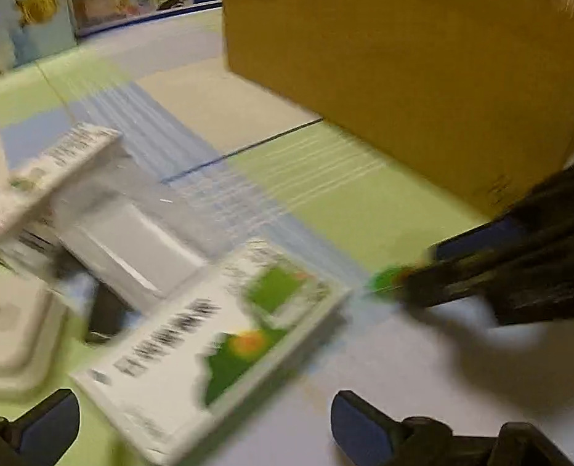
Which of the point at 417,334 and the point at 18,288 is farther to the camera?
the point at 417,334

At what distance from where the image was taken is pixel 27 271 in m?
0.24

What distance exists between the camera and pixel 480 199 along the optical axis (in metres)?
0.30

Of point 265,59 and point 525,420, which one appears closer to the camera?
point 525,420

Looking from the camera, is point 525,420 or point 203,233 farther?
point 203,233

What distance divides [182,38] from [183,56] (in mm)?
69

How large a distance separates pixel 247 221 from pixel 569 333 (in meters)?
0.22

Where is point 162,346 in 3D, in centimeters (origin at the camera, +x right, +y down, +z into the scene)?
(-5.1, 4.7, 18.1)

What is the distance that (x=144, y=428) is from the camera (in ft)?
0.50

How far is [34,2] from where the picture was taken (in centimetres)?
44.3

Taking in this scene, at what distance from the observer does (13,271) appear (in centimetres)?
24.7

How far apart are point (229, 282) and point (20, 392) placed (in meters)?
0.11

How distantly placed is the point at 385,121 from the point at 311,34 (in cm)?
9.1

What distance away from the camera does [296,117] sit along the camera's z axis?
1.299 feet

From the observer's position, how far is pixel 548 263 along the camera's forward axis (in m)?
0.14

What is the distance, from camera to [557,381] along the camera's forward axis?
0.21 m

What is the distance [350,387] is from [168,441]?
0.304ft

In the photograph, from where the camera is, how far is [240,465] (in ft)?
0.57

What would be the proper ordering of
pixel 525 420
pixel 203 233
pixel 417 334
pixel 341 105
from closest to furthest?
pixel 525 420 < pixel 417 334 < pixel 203 233 < pixel 341 105

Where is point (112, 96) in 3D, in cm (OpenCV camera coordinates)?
(-16.4, -13.7, 41.4)

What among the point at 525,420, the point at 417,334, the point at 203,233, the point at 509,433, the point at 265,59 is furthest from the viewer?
the point at 265,59

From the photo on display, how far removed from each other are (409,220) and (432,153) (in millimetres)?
54

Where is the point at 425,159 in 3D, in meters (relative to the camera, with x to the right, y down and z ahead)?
(0.102, -0.055, 0.323)
